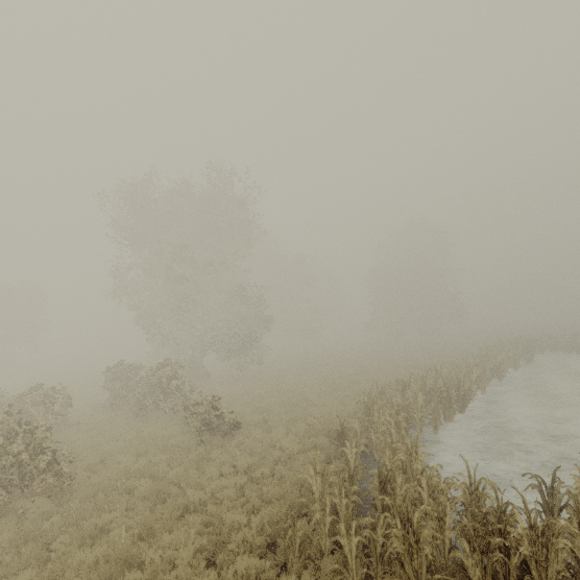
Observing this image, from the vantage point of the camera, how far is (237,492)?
30.5ft

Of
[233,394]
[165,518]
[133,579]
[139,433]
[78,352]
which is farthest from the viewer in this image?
[78,352]

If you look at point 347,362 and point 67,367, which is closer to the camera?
point 347,362

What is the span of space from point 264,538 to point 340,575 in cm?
205

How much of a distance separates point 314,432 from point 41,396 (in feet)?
41.0

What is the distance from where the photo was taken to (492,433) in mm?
12974

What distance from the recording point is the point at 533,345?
2852 cm

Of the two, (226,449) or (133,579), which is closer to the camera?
(133,579)

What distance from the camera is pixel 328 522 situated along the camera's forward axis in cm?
666

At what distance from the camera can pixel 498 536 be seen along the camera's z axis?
14.7ft

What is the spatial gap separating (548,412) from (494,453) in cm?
632

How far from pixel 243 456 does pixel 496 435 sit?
9.96 meters

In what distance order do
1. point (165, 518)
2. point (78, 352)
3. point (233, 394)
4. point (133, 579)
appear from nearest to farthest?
point (133, 579) < point (165, 518) < point (233, 394) < point (78, 352)

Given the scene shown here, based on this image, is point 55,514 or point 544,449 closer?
point 55,514

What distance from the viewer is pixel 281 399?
727 inches
